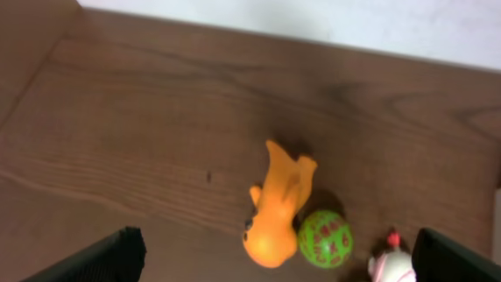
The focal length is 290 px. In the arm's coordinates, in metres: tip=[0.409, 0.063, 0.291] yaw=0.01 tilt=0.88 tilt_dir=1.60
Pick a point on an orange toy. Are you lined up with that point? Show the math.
Orange toy: pixel (270, 236)
Going straight down, the gripper lands at: (276, 261)
Gap right in the image: about -0.007 m
Gap up in the image: about 0.026 m
Image right, in the arm's axes = (cos(yaw), sin(yaw)) = (cos(0.01), sin(0.01)) = (1.000, 0.010)
Image up, in the arm's axes = (-sin(yaw), cos(yaw)) = (-0.010, 1.000)
Move = gap right * image right + gap up * image up = -0.007 * (1.000, 0.010) + 0.026 * (-0.010, 1.000) = (-0.007, 0.026) m
Target = tip + move = (0.409, 0.063) + (-0.007, 0.026) = (0.402, 0.089) m
Length of the move = sqrt((-0.007)^2 + 0.026^2) = 0.027 m
Lined up (within 0.02 m)? 0.027 >= 0.02, so no
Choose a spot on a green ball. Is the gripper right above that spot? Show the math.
Green ball: pixel (325, 233)
Going straight down, the gripper lands at: (276, 261)
Gap right in the image: about 0.056 m
Gap up in the image: about 0.030 m
Image right, in the arm's axes = (cos(yaw), sin(yaw)) = (cos(0.01), sin(0.01)) = (1.000, 0.010)
Image up, in the arm's axes = (-sin(yaw), cos(yaw)) = (-0.010, 1.000)
Move = gap right * image right + gap up * image up = 0.056 * (1.000, 0.010) + 0.030 * (-0.010, 1.000) = (0.056, 0.031) m
Target = tip + move = (0.409, 0.063) + (0.056, 0.031) = (0.465, 0.094) m
Length of the move = sqrt(0.056^2 + 0.031^2) = 0.064 m
Lined up (within 0.02 m)? 0.064 >= 0.02, so no
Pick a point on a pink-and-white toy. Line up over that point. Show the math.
Pink-and-white toy: pixel (391, 269)
Going straight down, the gripper lands at: (276, 261)
Gap right in the image: about 0.133 m
Gap up in the image: about -0.007 m
Image right, in the arm's axes = (cos(yaw), sin(yaw)) = (cos(0.01), sin(0.01)) = (1.000, 0.010)
Image up, in the arm's axes = (-sin(yaw), cos(yaw)) = (-0.010, 1.000)
Move = gap right * image right + gap up * image up = 0.133 * (1.000, 0.010) + (-0.007) * (-0.010, 1.000) = (0.133, -0.006) m
Target = tip + move = (0.409, 0.063) + (0.133, -0.006) = (0.542, 0.057) m
Length of the move = sqrt(0.133^2 + (-0.006)^2) = 0.133 m
Lined up to begin with (within 0.02 m)? 0.133 >= 0.02, so no
